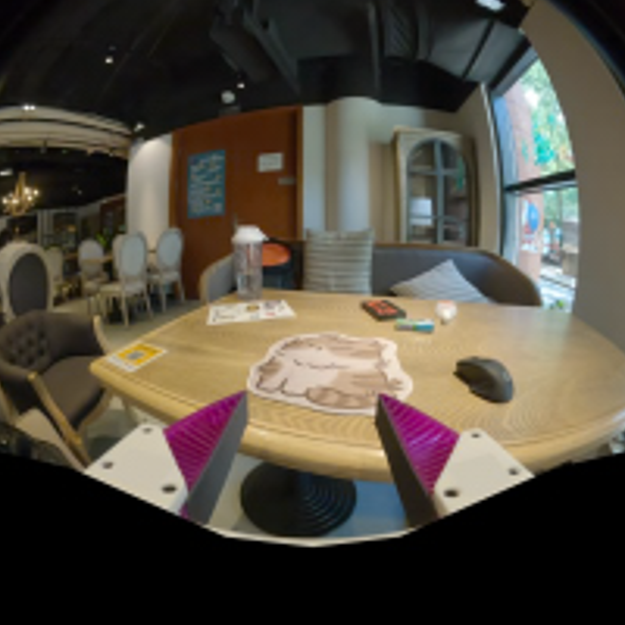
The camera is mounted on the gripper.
Prompt: Give the pixel coordinates of the cup.
Response: x=248, y=260

Prompt: What's the depth of the spot at x=470, y=170 in this frame? In metres, please.
Response: about 2.09 meters

Prompt: What is the distance between the spot at x=229, y=110 and the spot at x=385, y=239, measured point to point? In metres, please.
Response: about 2.57 meters

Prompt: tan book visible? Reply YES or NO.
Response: NO

Prompt: Find a light patterned mouse mat. Give the pixel, then the depth in metres.
Response: x=329, y=373, 0.40 meters

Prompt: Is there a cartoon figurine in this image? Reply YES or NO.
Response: NO

